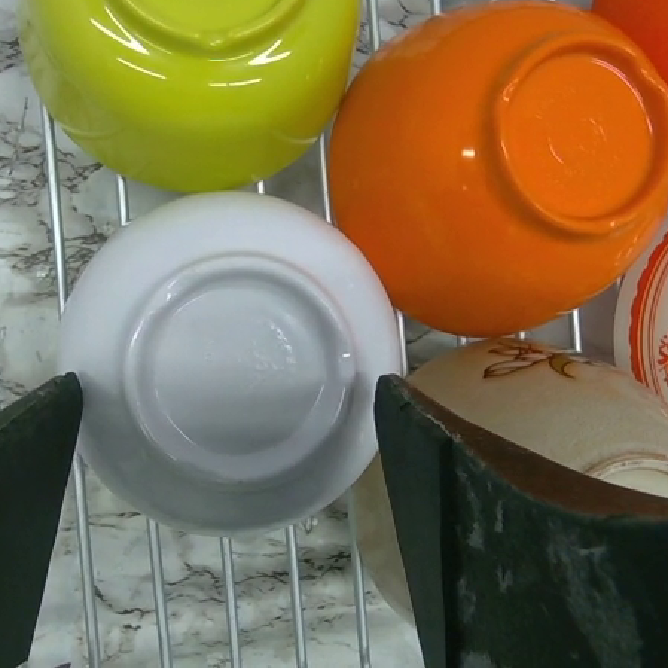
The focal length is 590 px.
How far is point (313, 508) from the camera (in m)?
0.153
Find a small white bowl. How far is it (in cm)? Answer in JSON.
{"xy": [228, 341], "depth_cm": 14.2}
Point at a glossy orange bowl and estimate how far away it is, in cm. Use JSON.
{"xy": [503, 146], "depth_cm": 15.4}
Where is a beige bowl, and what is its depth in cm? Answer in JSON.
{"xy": [563, 403], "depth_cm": 16.5}
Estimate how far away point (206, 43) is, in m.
0.148
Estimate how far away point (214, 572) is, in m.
0.245
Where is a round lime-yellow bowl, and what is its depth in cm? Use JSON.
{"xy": [192, 69], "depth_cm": 15.1}
